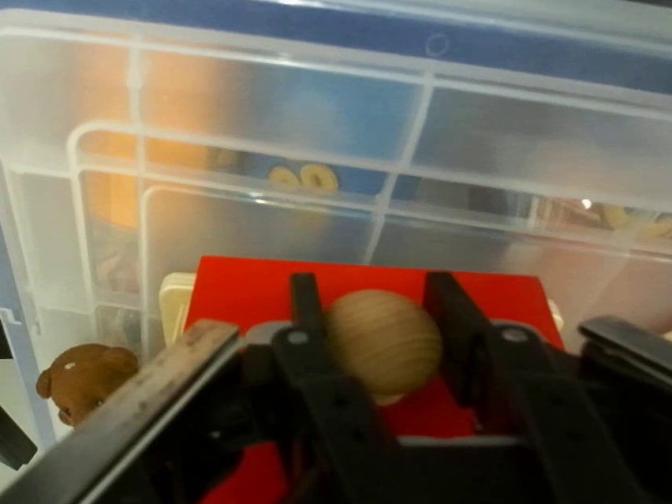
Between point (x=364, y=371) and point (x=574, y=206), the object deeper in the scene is point (x=574, y=206).
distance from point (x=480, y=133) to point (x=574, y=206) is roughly 4.5 centimeters
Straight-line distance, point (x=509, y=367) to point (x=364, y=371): 4.1 centimeters.
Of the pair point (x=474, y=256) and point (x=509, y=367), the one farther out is point (x=474, y=256).
